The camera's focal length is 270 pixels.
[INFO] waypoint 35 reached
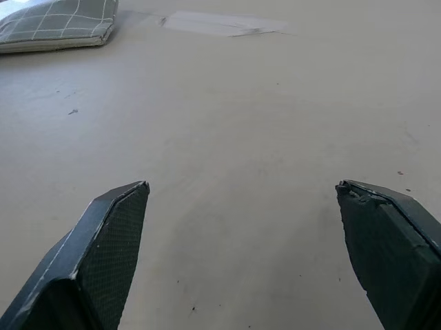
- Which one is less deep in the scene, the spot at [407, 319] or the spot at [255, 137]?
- Looking at the spot at [407, 319] and the spot at [255, 137], what sits nearer the lens is the spot at [407, 319].
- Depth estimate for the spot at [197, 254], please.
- The camera is separated from the spot at [197, 254] by 5.0 in.
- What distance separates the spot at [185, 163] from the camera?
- The spot at [185, 163] is at a depth of 6.7 in.
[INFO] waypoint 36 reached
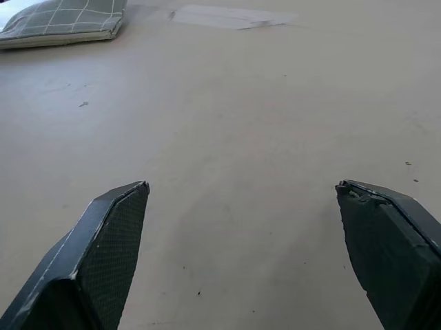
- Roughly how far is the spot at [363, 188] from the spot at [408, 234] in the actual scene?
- distance from the spot at [363, 188] to the spot at [408, 234] is roughly 0.9 in
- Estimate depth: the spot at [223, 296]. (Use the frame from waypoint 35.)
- Seen from the camera, the spot at [223, 296] lies at a depth of 4.4 in.
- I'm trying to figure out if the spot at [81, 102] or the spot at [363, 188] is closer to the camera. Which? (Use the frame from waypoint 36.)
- In the comparison between the spot at [81, 102] and the spot at [363, 188], the closer to the camera is the spot at [363, 188].
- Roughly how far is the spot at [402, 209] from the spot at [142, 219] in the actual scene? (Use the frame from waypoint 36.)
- As the crow flies, the spot at [402, 209] to the spot at [142, 219] is 3.1 in.
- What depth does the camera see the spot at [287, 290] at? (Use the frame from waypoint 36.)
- The range from the camera to the spot at [287, 290] is 4.1 in.
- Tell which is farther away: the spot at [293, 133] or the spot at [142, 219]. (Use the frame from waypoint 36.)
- Of the pair the spot at [293, 133] and the spot at [142, 219], the one farther out is the spot at [293, 133].
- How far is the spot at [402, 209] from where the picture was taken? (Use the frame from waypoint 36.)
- The camera depth at the spot at [402, 209] is 2.7 in.
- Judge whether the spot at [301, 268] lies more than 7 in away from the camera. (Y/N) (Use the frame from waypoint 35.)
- N
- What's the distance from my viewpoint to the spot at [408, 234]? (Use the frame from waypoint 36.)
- From the lens, the spot at [408, 234] is about 2.5 in away.
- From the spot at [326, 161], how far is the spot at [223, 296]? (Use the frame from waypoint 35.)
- The distance from the spot at [326, 161] to the spot at [223, 296] is 3.6 in.
